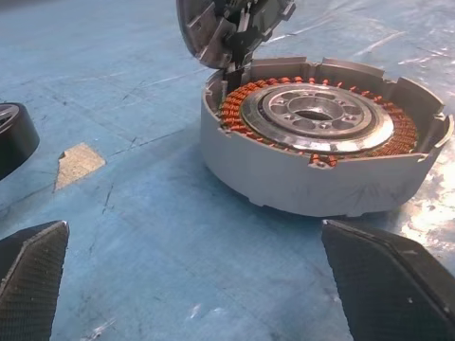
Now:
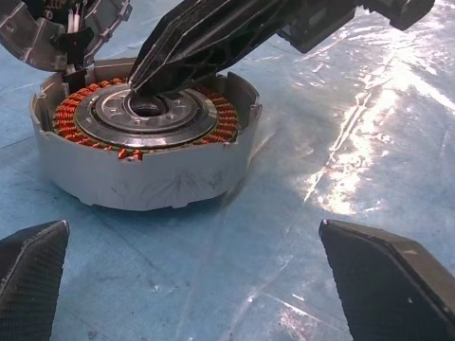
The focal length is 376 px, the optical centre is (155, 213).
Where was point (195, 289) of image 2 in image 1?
hidden
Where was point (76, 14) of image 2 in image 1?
[247, 13]
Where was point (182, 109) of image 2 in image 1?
[355, 114]
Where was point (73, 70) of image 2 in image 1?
[233, 68]
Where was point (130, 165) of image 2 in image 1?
[319, 170]
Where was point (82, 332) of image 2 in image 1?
[265, 332]
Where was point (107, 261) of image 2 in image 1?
[277, 264]
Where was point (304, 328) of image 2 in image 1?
out of view
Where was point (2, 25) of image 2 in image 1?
[193, 24]
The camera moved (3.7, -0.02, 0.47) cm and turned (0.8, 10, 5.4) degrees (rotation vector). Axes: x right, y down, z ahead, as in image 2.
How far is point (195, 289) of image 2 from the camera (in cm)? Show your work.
In image 1: hidden, so can't triangulate
Estimated depth ≈ 12.0 cm
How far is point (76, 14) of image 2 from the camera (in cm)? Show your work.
In image 1: (247, 13)
Lens distortion: small
Without the rotation = (247, 13) rotated by (-0.8, -10, -5.4) degrees = (161, 20)
Shift in x = 161 - 76 = 85 px
Pixels from centre = 161 - 155 = 6 px
Depth = (focal length * move right - pixels from centre * move ahead) / shift = (376 * 3.7 - 6 * 0.47) / 85 = (1391.2 - 2.82) / 85 = 1388.38 / 85 = 16.3 cm
